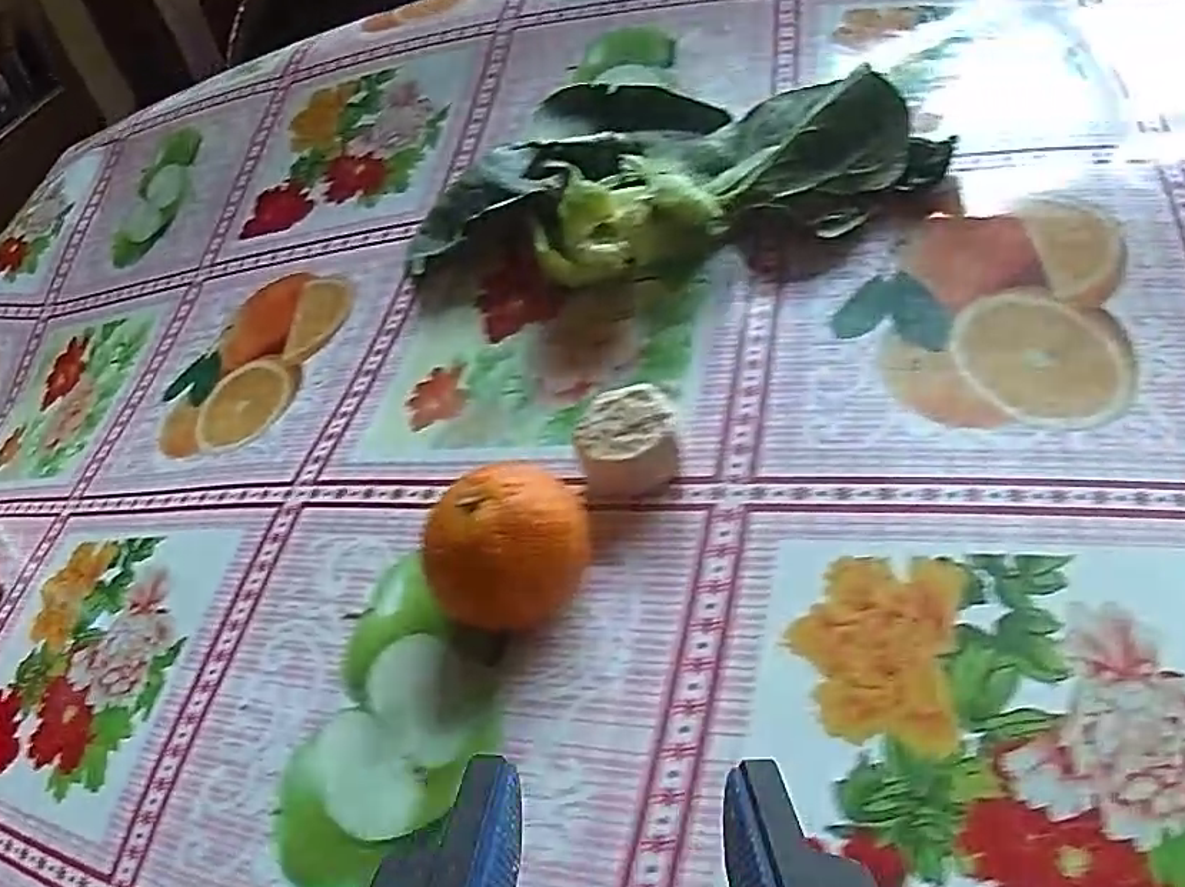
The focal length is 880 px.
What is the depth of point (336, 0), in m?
1.414
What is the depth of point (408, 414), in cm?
24.8
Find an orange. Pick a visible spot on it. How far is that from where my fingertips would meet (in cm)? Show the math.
Where the fingertips would meet: at (615, 798), depth ≈ 12.9 cm
Orange: at (503, 543), depth ≈ 17.2 cm
Forward = object depth − fingertip depth = 17.2 − 12.9 = 4.3 cm
Right of the fingertips ≈ -2.2 cm
Down from the fingertips ≈ -3.9 cm
Total distance = √(forward² + right² + down²) = √(4.3² + (-2.2)² + (-3.9)²) = 6.2 cm
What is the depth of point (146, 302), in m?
0.352
